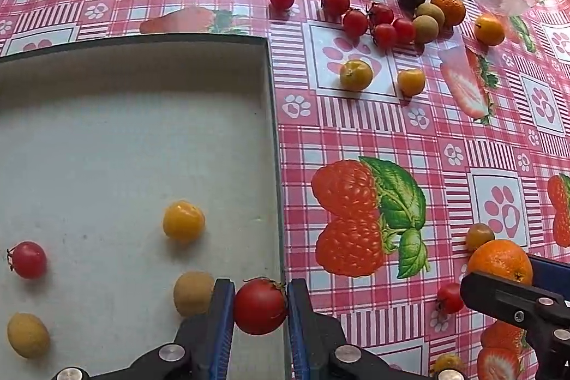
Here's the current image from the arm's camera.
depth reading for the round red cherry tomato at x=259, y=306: 11.1 cm
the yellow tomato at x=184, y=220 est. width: 2.3 cm
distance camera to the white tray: 19.6 cm
